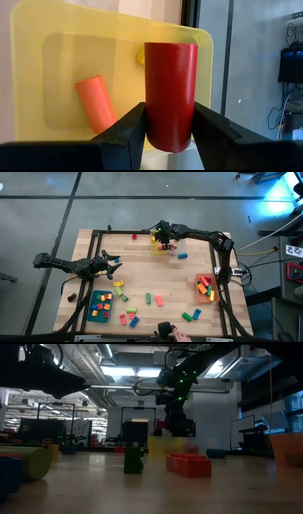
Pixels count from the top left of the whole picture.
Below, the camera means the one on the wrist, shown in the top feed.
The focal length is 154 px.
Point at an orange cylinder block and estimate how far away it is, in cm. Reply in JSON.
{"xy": [97, 106], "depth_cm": 16.0}
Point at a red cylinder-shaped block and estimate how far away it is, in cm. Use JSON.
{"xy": [171, 89], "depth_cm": 8.0}
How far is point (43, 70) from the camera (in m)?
0.16
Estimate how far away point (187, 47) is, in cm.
7.6
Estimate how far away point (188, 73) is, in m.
0.08
